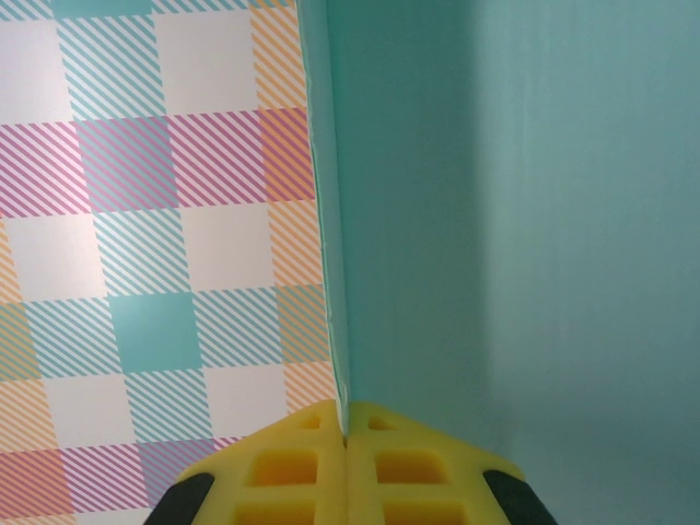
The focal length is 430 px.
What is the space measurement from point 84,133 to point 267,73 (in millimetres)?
187

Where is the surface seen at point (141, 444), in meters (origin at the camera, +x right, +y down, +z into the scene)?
(-0.233, 0.209, 0.492)

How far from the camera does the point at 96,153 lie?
41.6cm

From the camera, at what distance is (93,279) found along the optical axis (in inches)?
17.53

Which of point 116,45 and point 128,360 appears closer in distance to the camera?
point 116,45

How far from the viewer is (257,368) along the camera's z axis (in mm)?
470

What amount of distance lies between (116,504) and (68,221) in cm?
34.3

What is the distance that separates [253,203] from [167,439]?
0.955ft

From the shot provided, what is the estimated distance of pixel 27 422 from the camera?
1.587ft

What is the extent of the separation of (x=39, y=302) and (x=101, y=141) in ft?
0.609

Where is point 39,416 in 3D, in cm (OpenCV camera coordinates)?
(-34.5, 17.3, 48.2)

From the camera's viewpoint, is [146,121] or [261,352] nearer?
[146,121]

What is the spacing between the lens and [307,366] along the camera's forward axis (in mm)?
470

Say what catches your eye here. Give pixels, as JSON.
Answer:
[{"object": "teal panel", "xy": [514, 219]}]

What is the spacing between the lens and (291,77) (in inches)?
15.80

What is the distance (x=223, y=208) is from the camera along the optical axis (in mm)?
429

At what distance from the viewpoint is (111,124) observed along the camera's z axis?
1.343 feet

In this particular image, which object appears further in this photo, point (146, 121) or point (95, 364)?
point (95, 364)
